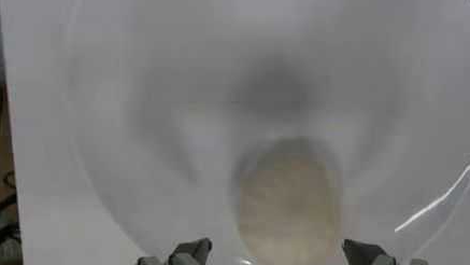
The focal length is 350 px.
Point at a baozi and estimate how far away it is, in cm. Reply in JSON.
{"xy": [289, 204], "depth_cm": 28.2}
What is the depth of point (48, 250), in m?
0.279
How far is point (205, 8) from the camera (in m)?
0.264
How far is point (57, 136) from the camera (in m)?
0.271
